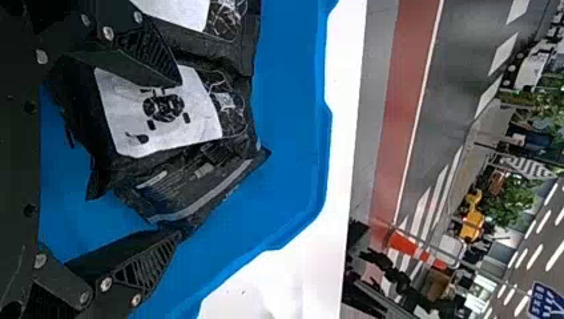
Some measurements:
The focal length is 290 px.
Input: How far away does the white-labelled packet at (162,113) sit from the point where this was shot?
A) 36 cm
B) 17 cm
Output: B) 17 cm
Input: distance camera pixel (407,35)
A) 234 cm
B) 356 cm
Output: A) 234 cm
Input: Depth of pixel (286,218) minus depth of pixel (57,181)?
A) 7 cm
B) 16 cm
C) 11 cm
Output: C) 11 cm
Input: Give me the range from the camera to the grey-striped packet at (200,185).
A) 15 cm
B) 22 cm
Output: B) 22 cm
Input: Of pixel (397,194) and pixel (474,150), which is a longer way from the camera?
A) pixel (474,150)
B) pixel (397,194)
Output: A) pixel (474,150)
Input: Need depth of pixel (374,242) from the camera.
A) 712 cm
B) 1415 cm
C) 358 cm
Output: C) 358 cm
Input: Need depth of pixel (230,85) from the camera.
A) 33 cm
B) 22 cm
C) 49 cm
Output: B) 22 cm
